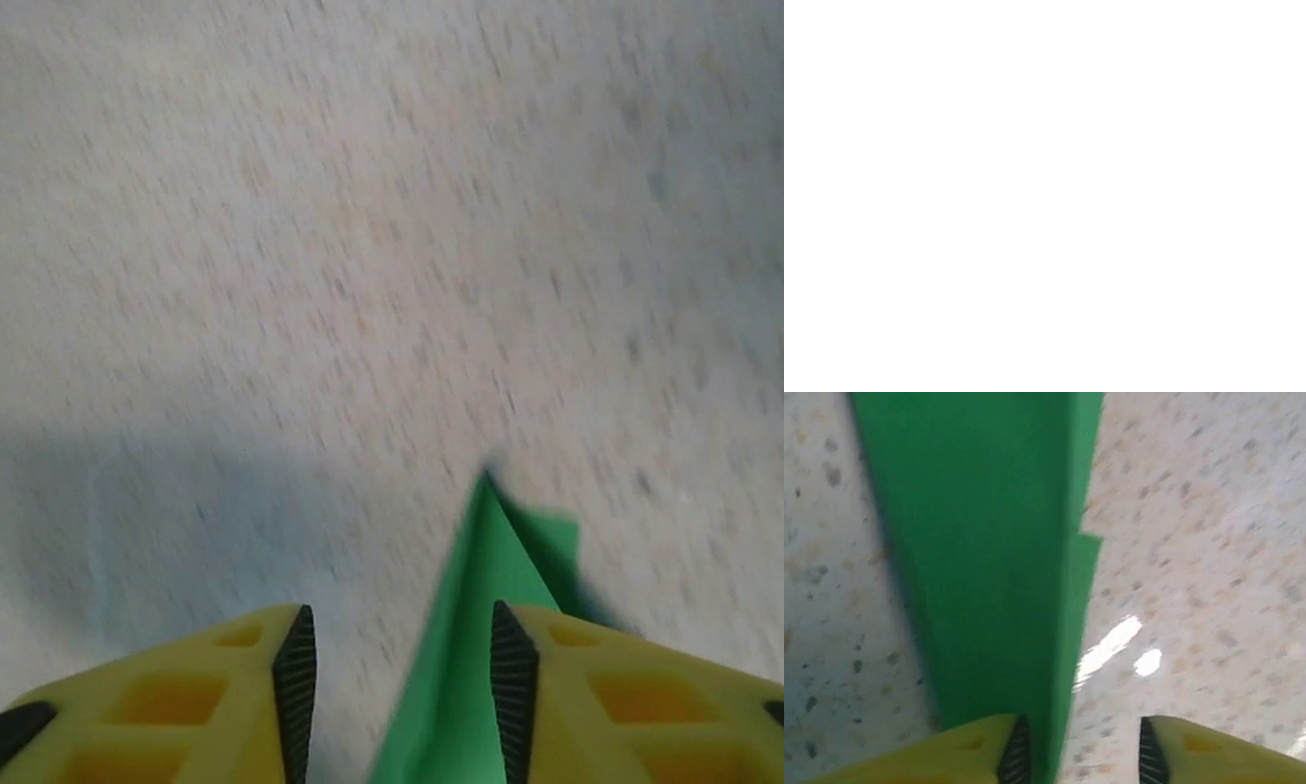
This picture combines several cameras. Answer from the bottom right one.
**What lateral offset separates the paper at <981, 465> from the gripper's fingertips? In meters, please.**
Left 0.021m.

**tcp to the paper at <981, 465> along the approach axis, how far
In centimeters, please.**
3.3cm.

